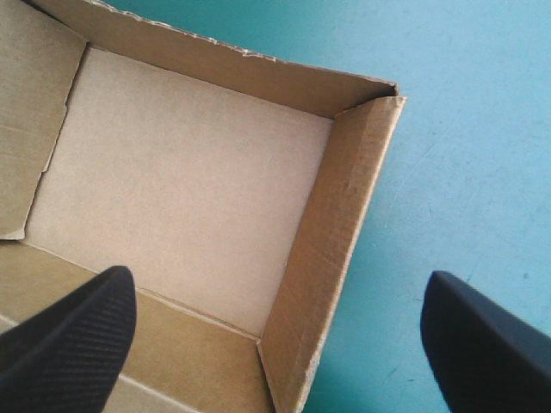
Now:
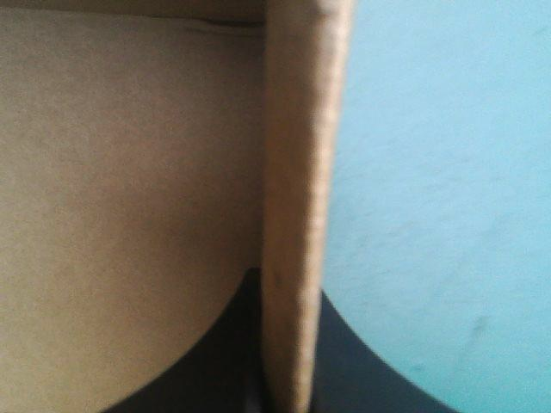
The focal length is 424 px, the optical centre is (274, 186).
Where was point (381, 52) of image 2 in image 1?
[468, 60]
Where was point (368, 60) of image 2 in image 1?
[459, 65]
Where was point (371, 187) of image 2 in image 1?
[466, 147]
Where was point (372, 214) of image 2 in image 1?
[468, 166]
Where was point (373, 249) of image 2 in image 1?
[470, 192]
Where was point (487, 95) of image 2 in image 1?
[547, 83]
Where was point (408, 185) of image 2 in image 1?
[494, 145]
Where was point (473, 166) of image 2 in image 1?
[542, 131]
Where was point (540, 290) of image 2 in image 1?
out of view
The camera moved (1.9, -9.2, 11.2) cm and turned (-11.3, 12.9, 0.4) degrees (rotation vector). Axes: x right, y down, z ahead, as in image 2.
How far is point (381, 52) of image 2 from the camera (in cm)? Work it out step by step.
Match in image 1: (468, 60)
Lens distortion: small
Corrected for the turn = (468, 60) rotated by (11.3, -12.9, -0.4) degrees = (371, -25)
Parallax in y = -25 - 52 = -77 px
Pixels from centre = -25 - 186 = -211 px
Depth = (focal length * move down - pixels from centre * move ahead) / parallax = (424 * (-9.2) - (-211) * 11.2) / (-77) = (-3900.8 - (-2363.2)) / (-77) = -1537.6 / (-77) = 20.0 cm
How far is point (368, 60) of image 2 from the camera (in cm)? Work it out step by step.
Match in image 1: (459, 65)
Lens distortion: small
Corrected for the turn = (459, 65) rotated by (11.3, -12.9, -0.4) degrees = (362, -21)
Parallax in y = -21 - 60 = -81 px
Pixels from centre = -21 - 186 = -207 px
Depth = (focal length * move down - pixels from centre * move ahead) / parallax = (424 * (-9.2) - (-207) * 11.2) / (-81) = (-3900.8 - (-2318.4)) / (-81) = -1582.4 / (-81) = 19.5 cm
